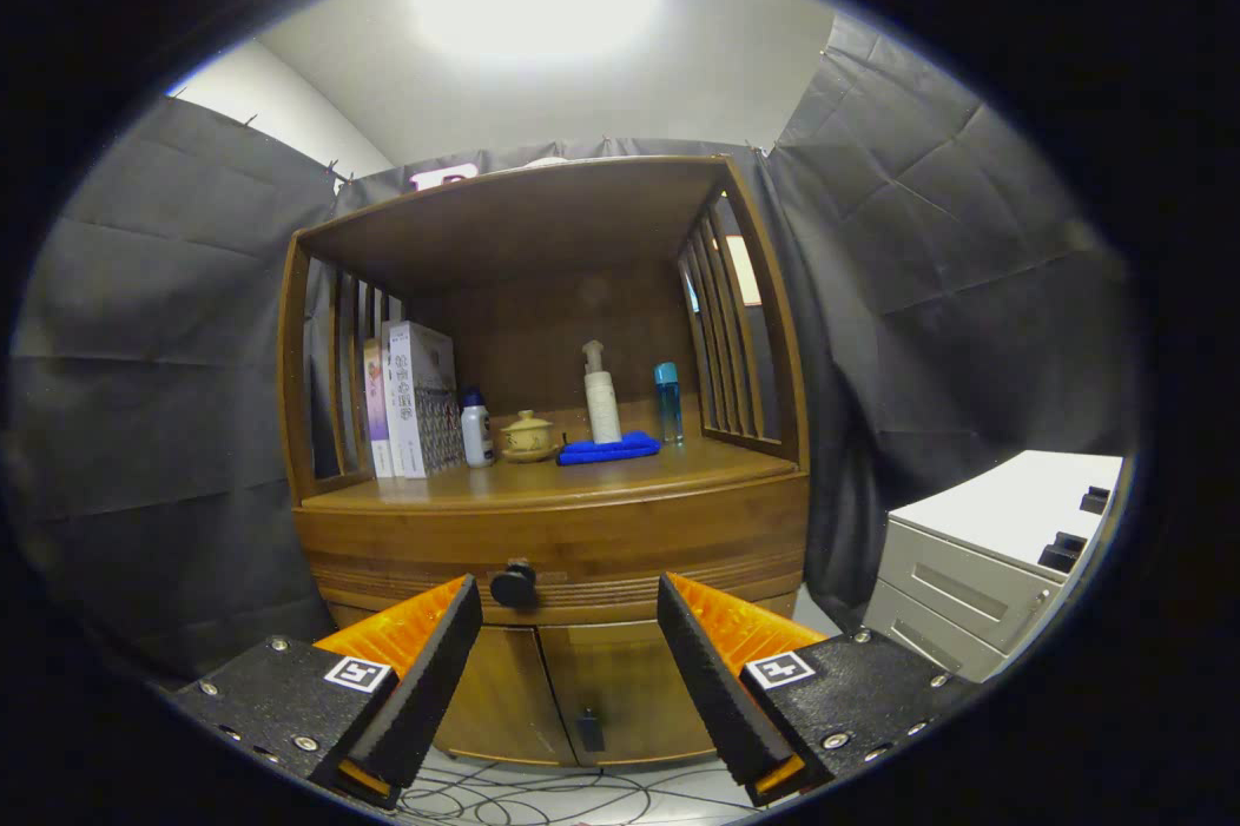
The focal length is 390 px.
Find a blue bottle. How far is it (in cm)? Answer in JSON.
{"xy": [667, 403], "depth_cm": 57.1}
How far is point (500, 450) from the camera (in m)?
0.669
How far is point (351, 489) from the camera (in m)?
0.436
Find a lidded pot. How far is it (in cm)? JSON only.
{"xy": [528, 435], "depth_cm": 56.1}
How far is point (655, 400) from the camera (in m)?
0.673
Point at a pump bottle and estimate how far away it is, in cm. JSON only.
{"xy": [604, 396], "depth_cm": 59.4}
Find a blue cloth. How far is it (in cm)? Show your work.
Location: (607, 450)
Endpoints: (559, 456), (659, 440)
Span in pixels = √((659 - 559)² + (456 - 440)²) = 101 px
True span ≈ 13.3 cm
Depth = focal length · true span / span in pixels = 390 · 13.3 / 101 = 51.4 cm
